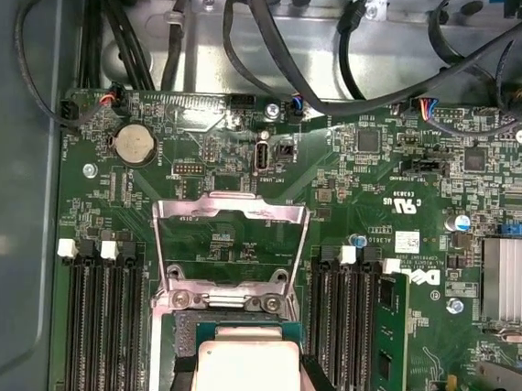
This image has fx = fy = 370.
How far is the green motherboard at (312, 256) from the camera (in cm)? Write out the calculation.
Actual span ≈ 21.5 cm
Opposite edges: (61, 256), (482, 256)
Span in pixels = 482 − 61 = 421 px
Depth = focal length × actual span / span in pixels = 370 × 21.5 / 421 = 18.9 cm
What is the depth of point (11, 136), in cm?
15.2
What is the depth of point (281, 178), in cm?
19.1
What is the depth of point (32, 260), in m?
0.173
